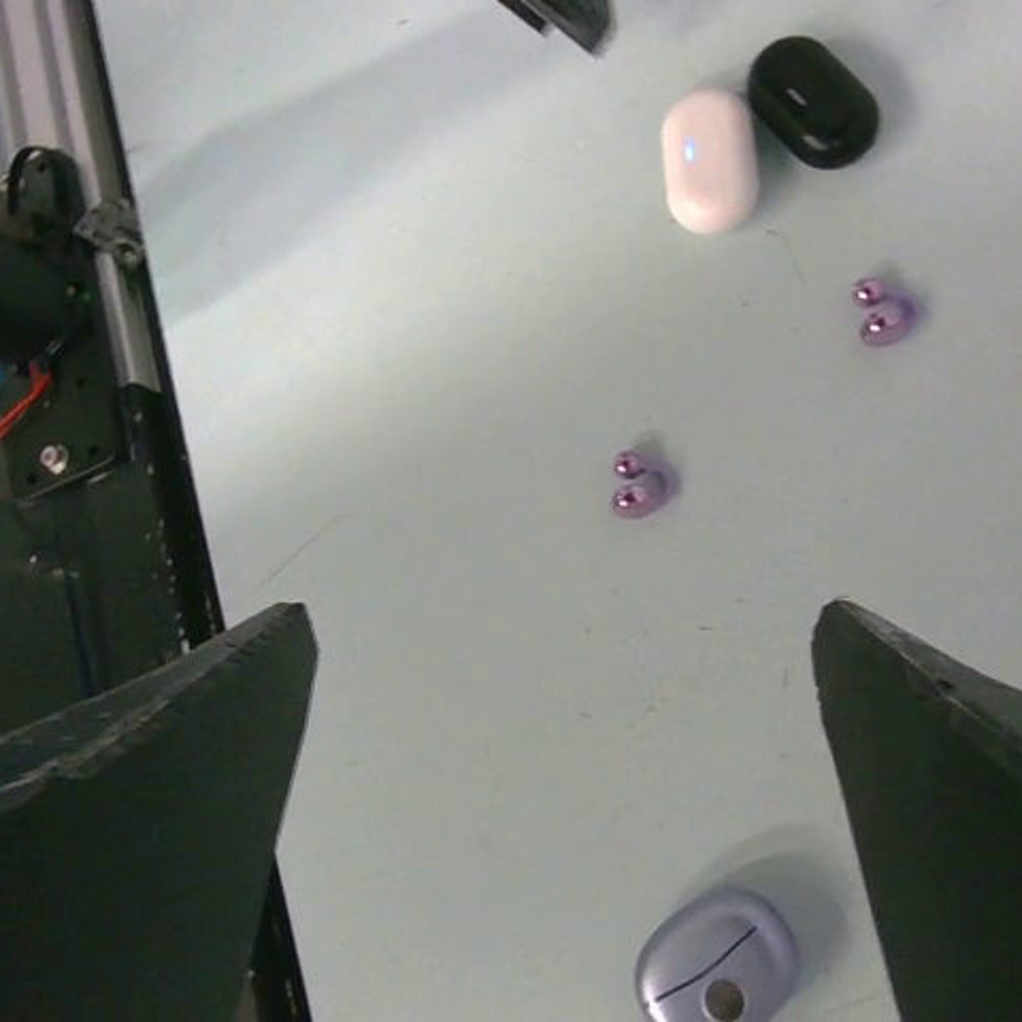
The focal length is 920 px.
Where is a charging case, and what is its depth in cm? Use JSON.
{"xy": [712, 147], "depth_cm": 39.2}
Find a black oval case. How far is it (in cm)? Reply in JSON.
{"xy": [812, 101], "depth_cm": 38.5}
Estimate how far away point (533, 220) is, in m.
0.437
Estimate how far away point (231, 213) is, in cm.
48.9
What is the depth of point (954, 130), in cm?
39.0
